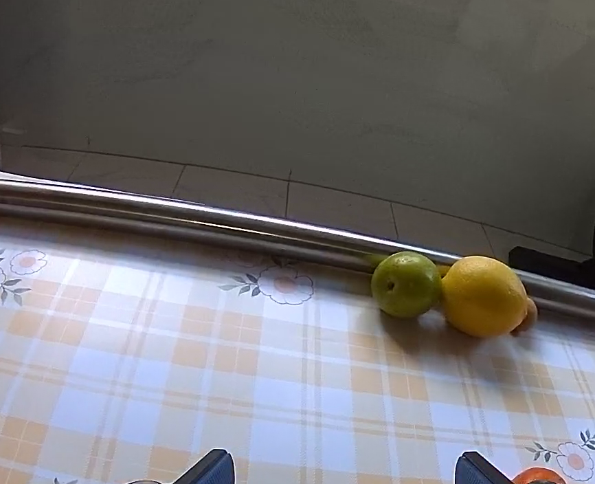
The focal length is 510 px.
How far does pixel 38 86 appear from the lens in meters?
1.294

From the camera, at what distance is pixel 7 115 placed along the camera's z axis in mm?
1326

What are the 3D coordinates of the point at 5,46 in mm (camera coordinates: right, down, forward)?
(-822, -589, 1217)

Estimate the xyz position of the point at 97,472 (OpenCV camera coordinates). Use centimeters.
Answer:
(-9.9, 10.6, 21.7)

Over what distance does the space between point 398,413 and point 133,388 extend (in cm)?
15.2

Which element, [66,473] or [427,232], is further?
[427,232]

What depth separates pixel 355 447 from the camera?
0.849 ft

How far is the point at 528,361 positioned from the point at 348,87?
1087 mm

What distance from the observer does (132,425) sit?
243mm

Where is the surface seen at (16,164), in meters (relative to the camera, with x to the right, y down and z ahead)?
(-0.800, -0.252, 1.311)

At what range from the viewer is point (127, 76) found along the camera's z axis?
51.18 inches

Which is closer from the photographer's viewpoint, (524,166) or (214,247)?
(214,247)

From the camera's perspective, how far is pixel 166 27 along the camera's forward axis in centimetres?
122.9

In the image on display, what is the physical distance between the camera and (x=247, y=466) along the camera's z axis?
9.34 inches

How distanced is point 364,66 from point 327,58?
0.097m

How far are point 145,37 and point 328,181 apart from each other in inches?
25.80

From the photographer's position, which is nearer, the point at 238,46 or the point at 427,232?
the point at 238,46

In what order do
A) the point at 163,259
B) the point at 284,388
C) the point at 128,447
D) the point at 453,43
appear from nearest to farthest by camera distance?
1. the point at 128,447
2. the point at 284,388
3. the point at 163,259
4. the point at 453,43

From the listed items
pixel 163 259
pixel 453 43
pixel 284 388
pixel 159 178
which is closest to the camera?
pixel 284 388

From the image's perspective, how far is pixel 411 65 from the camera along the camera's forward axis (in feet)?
4.156

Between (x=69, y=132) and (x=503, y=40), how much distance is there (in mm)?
1209

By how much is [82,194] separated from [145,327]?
0.126m

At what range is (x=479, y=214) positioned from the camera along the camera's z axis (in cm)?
150.5
